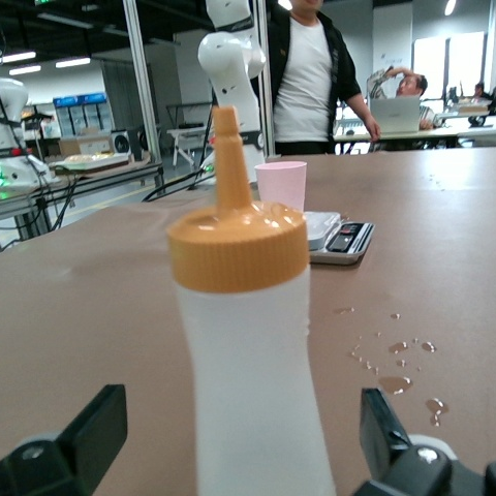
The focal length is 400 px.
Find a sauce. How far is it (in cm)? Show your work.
Location: (250, 351)
Edge pixels: (180, 312), (308, 298)
Apparent size = √((308 - 180)² + (312 - 298)²) = 129 px
Real size ≈ 4.8 cm
Depth = focal length · real size / apparent size = 400 · 4.8 / 129 = 14.9 cm
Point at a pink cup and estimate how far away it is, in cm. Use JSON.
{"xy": [281, 185], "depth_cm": 55.5}
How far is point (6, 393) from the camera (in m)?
0.322
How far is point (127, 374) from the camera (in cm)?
33.4
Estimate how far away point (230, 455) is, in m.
0.156
